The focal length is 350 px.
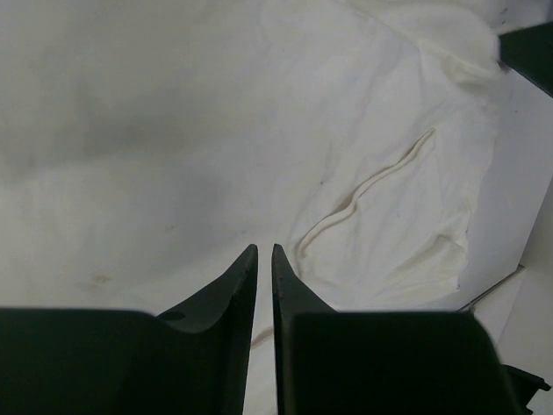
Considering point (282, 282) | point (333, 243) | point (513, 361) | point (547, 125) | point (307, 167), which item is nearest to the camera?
point (282, 282)

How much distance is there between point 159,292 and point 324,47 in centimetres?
18.5

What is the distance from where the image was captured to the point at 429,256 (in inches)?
15.99

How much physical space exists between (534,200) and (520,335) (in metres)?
0.328

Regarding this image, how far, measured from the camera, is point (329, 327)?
33 millimetres

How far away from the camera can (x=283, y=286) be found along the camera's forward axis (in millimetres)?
97

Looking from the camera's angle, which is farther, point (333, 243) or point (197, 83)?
point (333, 243)

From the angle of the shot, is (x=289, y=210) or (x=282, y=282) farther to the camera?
(x=289, y=210)

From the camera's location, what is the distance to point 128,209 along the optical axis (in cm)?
18.4

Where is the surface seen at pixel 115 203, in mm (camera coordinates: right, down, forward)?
(-84, -2, 179)

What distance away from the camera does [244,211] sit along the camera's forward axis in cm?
22.8

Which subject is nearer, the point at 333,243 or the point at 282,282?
the point at 282,282

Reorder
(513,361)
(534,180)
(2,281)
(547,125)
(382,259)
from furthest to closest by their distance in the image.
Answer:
(513,361), (534,180), (547,125), (382,259), (2,281)

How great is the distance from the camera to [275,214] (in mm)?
245

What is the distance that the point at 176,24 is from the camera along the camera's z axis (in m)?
0.165

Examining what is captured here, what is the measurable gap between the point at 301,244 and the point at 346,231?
0.048m

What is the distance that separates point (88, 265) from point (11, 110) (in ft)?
0.271

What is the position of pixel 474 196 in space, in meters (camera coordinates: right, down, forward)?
(0.241, -0.013, 0.417)

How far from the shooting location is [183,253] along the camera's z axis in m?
0.213

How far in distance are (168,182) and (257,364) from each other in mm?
187

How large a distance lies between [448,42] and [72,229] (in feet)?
1.008

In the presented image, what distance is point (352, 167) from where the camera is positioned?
0.272m

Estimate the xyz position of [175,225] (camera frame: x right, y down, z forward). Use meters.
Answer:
(-0.060, 0.010, 0.204)
